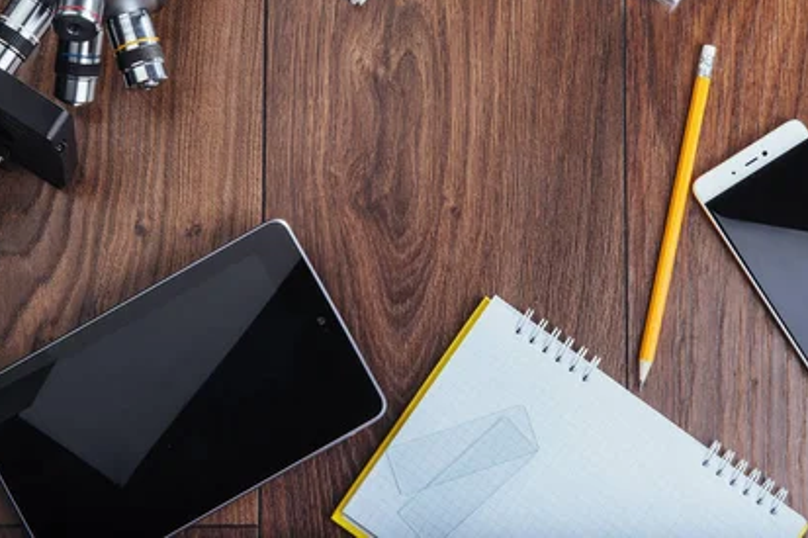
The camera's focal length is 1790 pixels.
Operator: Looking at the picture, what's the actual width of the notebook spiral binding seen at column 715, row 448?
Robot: 0.6in
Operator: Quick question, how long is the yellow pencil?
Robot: 7.3in
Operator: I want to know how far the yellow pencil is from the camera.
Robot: 38.3in
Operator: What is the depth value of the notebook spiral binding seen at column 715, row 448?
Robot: 38.0in
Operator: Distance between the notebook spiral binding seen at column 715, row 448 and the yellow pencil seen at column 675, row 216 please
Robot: 5.0in
